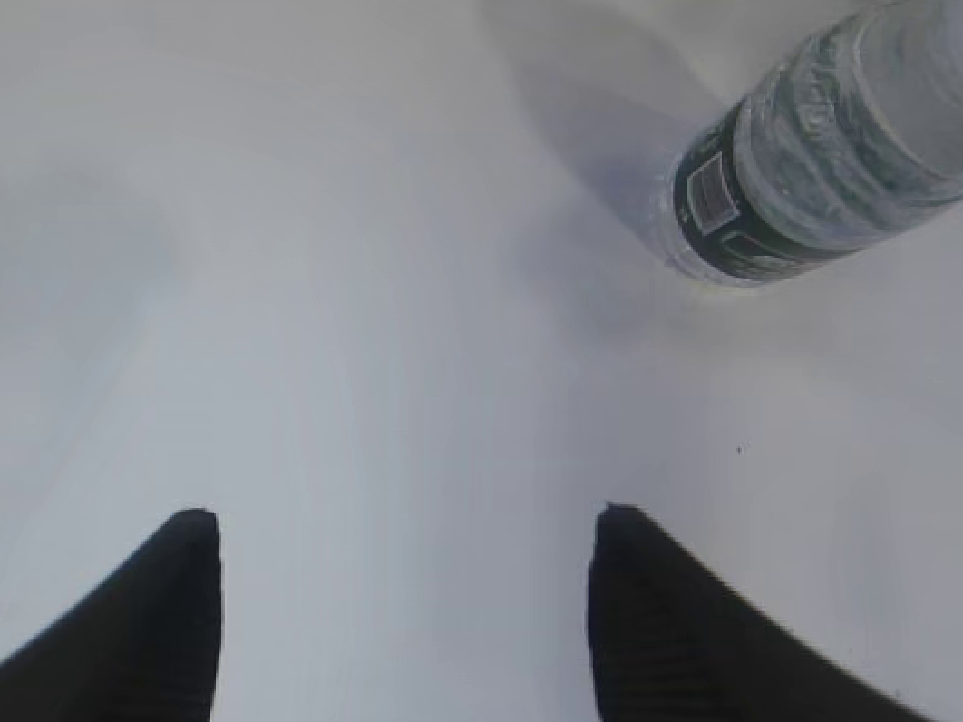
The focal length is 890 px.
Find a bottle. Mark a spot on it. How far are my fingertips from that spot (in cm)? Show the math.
Where the fingertips would meet: at (405, 574), depth ≈ 12.0 cm
Bottle: at (842, 151), depth ≈ 22.7 cm
Forward = object depth - fingertip depth = 22.7 - 12.0 = 10.7 cm
Right of the fingertips ≈ 11.2 cm
Down from the fingertips ≈ -7.9 cm
Straight-line distance = √(forward² + right² + down²) = √(10.7² + 11.2² + (-7.9)²) = 17.4 cm
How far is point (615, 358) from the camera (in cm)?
33.5
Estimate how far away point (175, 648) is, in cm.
9.8
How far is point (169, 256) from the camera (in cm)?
33.5
